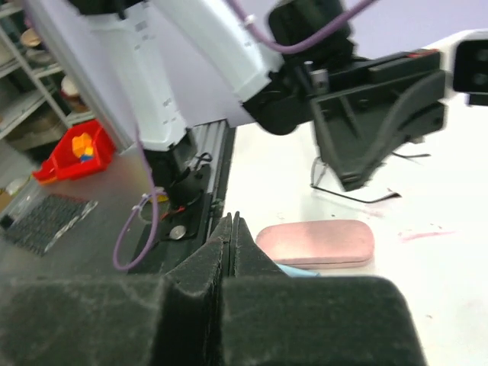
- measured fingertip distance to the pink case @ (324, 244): 26.5 centimetres
